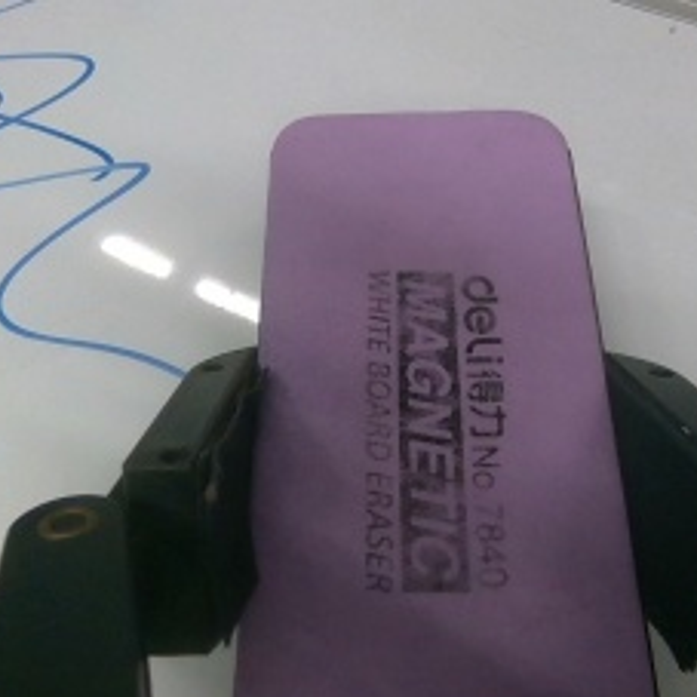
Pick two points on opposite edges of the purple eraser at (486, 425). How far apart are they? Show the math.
True span ≈ 4.6 cm
Endpoints: (262, 425), (609, 425)
Span in the image = 609 - 262 = 347 px
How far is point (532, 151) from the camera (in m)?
0.105
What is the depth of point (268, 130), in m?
0.150
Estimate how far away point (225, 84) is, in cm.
15.6
